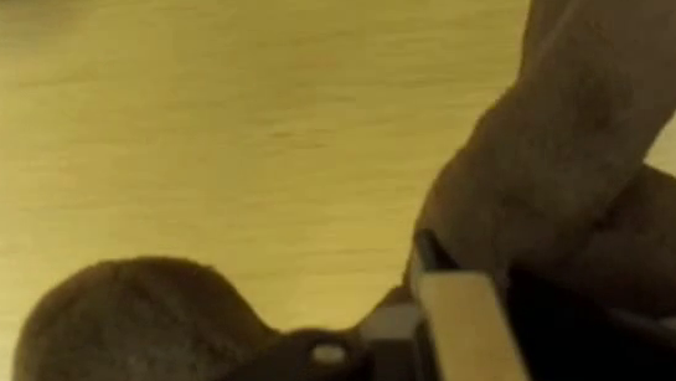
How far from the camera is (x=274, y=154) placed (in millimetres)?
309

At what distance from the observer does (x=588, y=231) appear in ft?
0.477

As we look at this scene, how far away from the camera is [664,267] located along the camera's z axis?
147 mm

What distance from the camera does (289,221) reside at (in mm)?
316

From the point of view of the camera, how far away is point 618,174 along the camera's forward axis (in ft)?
0.450

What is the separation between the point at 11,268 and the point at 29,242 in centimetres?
1.3

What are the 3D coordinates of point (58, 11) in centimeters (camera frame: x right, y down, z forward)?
(-9.4, -6.0, 30.0)

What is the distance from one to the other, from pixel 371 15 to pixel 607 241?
16.1 centimetres

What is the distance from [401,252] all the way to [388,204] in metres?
0.018

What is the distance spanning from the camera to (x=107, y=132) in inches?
12.26

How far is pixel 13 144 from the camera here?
31.6 centimetres

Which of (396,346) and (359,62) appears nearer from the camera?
(396,346)

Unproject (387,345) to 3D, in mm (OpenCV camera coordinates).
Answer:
(7, 22, 131)

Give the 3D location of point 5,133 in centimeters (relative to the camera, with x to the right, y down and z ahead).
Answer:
(-11.7, -2.0, 31.5)

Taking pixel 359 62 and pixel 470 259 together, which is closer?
pixel 470 259

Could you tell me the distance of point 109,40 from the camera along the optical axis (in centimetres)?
30.1

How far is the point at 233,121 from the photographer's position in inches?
12.07

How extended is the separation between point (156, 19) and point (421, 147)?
0.097 meters

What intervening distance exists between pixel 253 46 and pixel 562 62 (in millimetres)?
178
